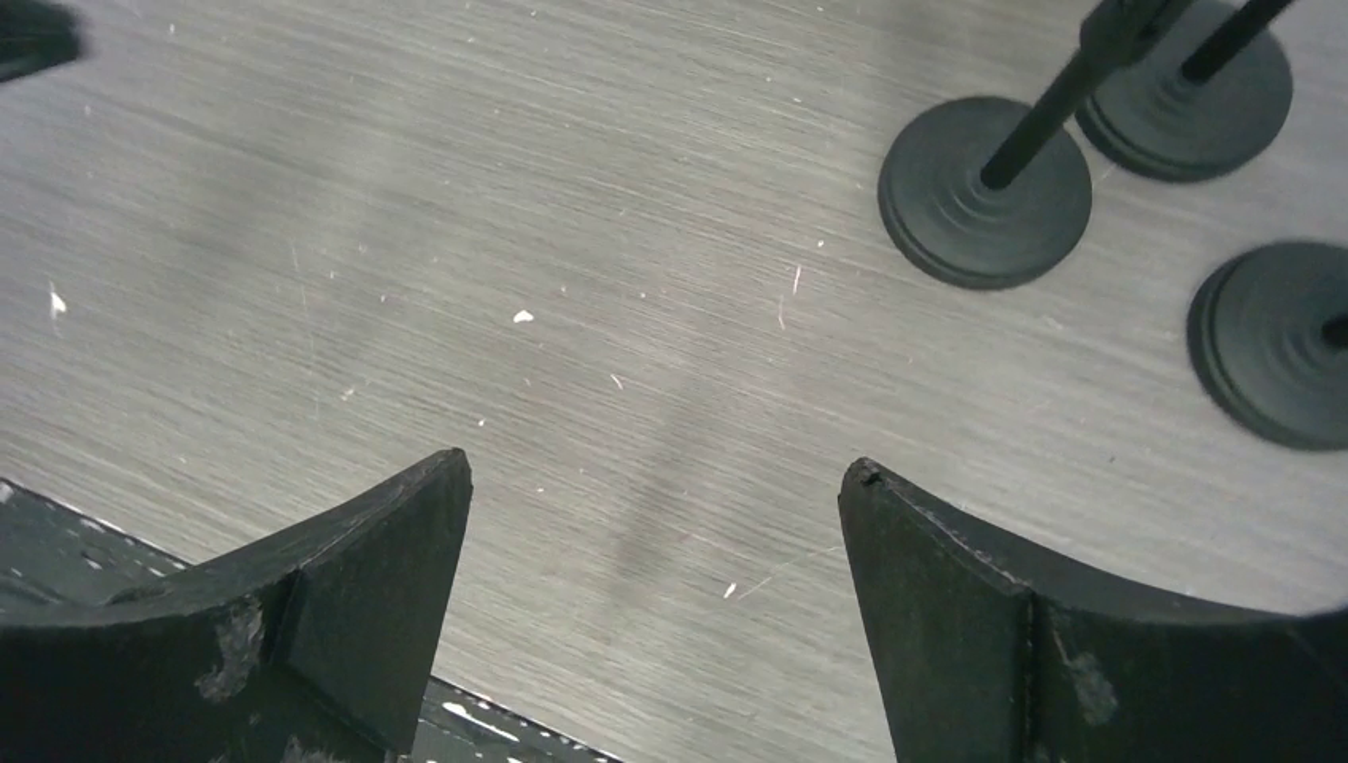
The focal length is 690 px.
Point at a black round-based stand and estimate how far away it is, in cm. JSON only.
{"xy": [1270, 302], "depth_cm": 34.7}
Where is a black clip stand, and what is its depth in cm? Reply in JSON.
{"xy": [984, 218], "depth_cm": 36.2}
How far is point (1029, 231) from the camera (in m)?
0.360
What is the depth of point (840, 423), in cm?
36.3
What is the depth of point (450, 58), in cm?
42.1
